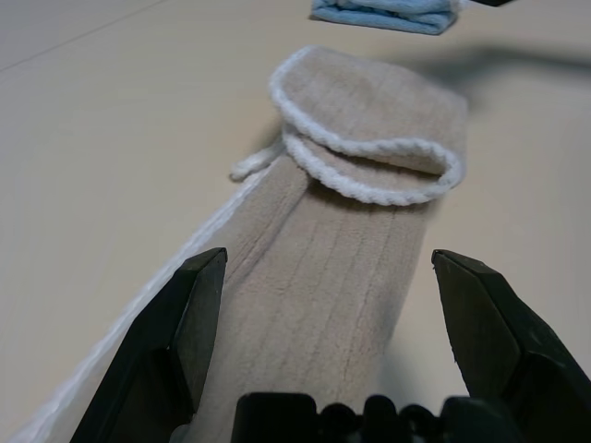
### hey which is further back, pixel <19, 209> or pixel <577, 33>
pixel <577, 33>

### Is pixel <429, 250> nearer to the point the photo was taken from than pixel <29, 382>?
no

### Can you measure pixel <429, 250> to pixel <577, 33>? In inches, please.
14.3 inches

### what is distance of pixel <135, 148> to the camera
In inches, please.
9.8 inches

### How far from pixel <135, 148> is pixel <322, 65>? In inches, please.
5.5 inches

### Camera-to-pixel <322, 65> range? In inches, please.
9.0 inches

